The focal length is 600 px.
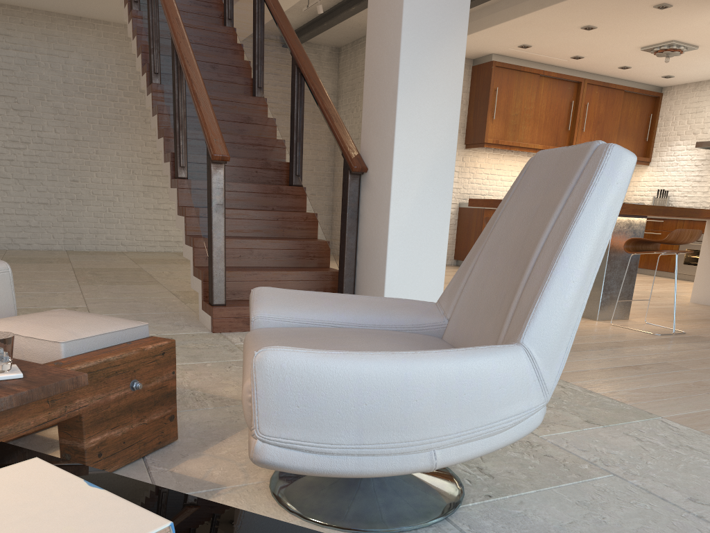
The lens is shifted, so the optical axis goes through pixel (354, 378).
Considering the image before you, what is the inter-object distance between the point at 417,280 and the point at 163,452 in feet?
7.64

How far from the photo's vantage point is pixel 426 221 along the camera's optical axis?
3795 mm

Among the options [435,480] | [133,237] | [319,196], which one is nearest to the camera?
[435,480]

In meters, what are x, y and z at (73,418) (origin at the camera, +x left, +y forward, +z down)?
(0.79, 1.69, 0.11)

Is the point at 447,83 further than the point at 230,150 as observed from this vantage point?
No

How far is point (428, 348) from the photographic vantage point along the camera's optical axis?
5.76ft

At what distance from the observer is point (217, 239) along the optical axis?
3652 mm

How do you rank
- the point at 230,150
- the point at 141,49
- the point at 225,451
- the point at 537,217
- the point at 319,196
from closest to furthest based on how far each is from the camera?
the point at 537,217 < the point at 225,451 < the point at 319,196 < the point at 230,150 < the point at 141,49

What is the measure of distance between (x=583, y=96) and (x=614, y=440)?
8.13 metres

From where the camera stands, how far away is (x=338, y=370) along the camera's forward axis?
1204 mm

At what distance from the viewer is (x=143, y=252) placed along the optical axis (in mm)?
8530

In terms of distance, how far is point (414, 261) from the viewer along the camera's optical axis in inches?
151

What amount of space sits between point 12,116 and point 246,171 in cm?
462

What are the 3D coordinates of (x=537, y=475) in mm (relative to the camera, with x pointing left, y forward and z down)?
(-592, 1967, 311)

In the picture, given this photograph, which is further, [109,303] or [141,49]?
[141,49]

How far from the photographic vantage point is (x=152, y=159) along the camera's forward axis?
8.32 m

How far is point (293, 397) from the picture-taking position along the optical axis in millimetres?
1198

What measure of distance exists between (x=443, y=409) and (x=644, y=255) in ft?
30.3

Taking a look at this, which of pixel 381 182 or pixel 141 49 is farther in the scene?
pixel 141 49

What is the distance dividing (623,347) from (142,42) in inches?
194

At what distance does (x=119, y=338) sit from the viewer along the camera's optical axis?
1.88 m

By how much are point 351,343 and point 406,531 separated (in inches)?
20.9

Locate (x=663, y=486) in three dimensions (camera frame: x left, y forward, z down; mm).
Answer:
(-987, 1931, 343)
